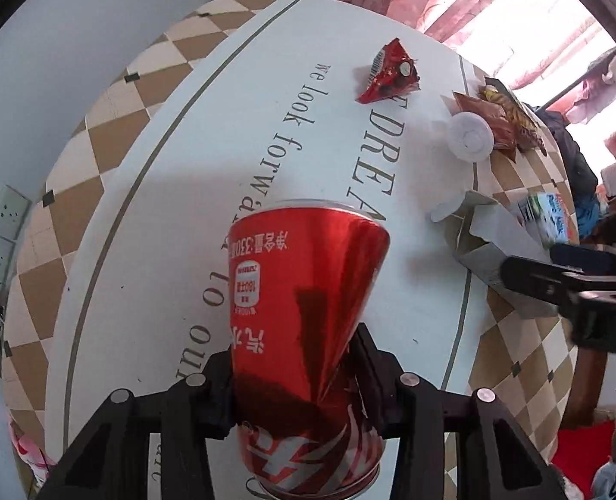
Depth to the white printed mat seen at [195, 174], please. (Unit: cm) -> 14.0cm.
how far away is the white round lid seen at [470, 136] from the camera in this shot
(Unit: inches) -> 6.7in from the camera.
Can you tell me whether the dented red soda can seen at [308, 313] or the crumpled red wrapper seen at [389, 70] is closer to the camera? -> The nearer one is the dented red soda can.
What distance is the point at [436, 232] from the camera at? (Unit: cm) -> Roughly 16.1cm.
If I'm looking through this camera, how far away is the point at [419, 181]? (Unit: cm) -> I'd say 16.8cm.
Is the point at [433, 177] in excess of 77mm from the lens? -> Yes
